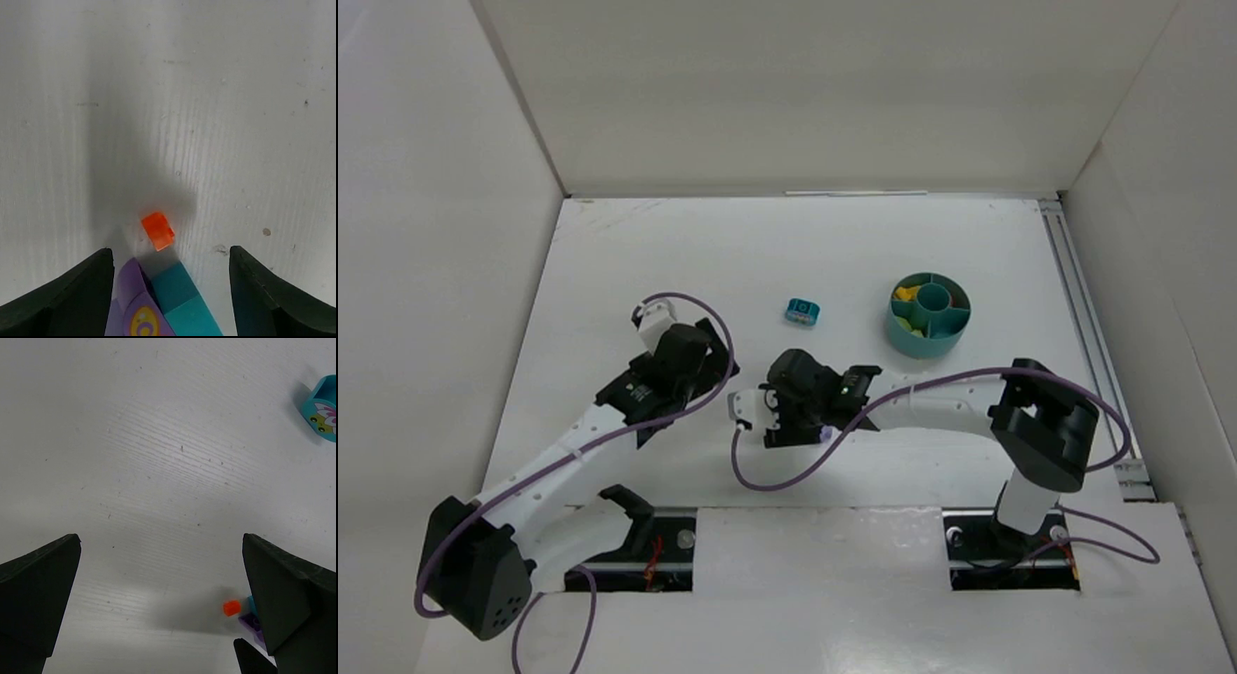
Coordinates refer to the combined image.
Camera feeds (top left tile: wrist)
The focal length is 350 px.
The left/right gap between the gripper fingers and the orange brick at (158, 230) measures 0.7 cm to the left.
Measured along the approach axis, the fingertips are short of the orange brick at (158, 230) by 1.9 cm.
